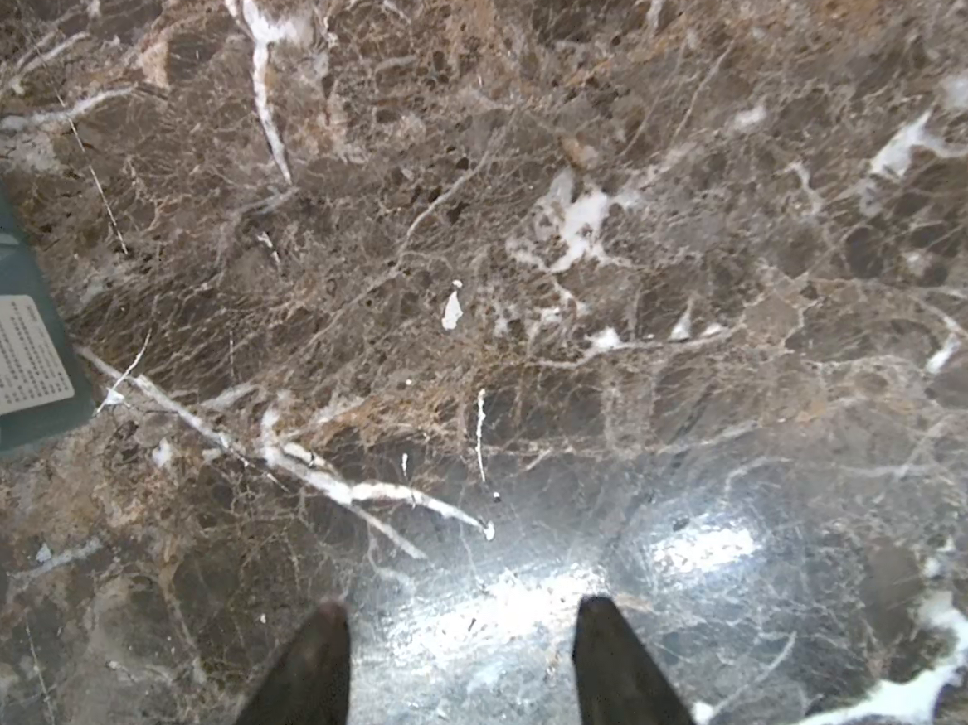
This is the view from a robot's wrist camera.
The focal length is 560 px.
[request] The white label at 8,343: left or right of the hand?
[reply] left
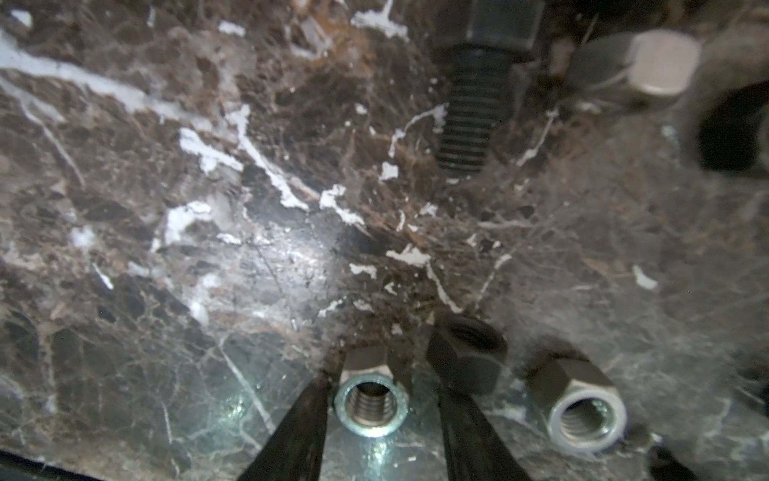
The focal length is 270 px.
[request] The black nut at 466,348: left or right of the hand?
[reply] right
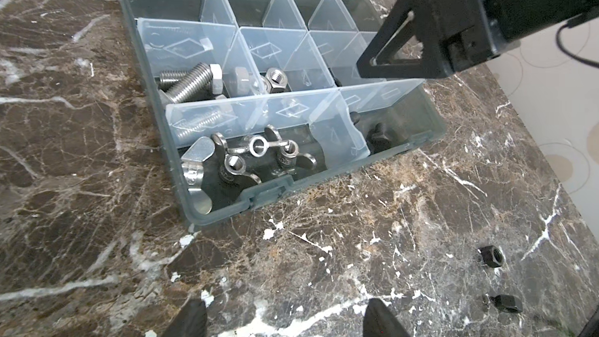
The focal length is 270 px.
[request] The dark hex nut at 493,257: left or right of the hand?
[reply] right
